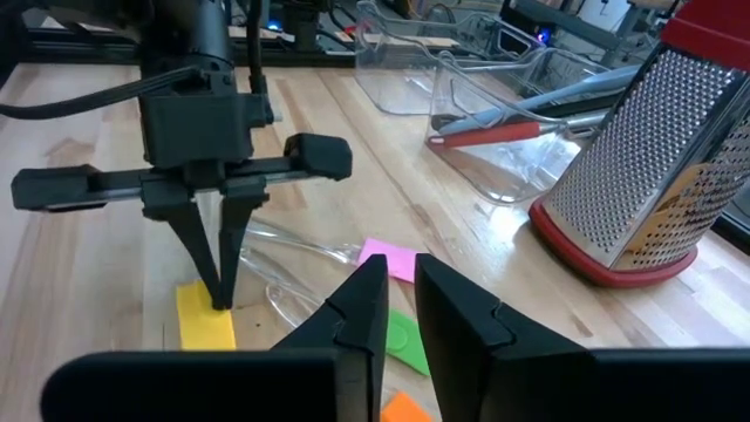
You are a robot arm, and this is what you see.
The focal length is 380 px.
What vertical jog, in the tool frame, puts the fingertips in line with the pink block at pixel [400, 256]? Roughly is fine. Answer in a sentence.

The up/down move of the end effector in its own frame that lines it up with the pink block at pixel [400, 256] is 4 inches down.

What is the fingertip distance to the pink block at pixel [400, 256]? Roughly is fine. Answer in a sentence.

Right now, the pink block at pixel [400, 256] is 8 inches from the gripper tips.

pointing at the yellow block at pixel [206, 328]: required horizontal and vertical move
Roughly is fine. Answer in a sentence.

Centering the claw on the yellow block at pixel [206, 328] means moving it 5 inches to the left and 4 inches down.

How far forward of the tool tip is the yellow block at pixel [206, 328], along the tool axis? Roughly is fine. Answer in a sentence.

Counting only the direction the gripper points, the yellow block at pixel [206, 328] is ahead of the jaw tips by 4 inches.

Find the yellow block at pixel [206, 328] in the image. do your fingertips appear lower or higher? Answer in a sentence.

The fingertips are higher in the image.

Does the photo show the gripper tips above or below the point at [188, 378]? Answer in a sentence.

The gripper tips appear above the point at [188, 378] in the photo.

